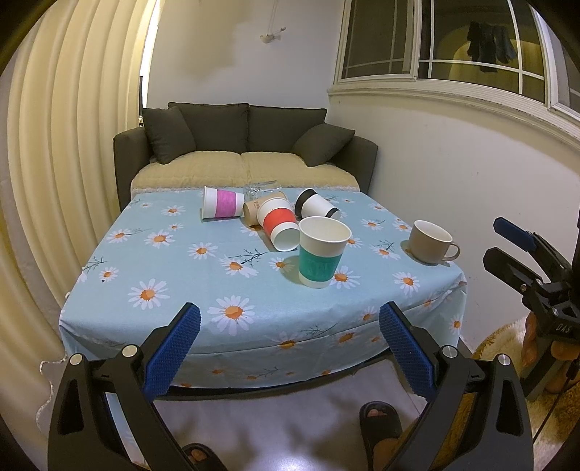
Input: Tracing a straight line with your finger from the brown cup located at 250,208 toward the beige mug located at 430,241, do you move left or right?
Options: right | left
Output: right
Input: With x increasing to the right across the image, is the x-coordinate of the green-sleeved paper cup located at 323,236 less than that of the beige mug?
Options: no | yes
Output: yes
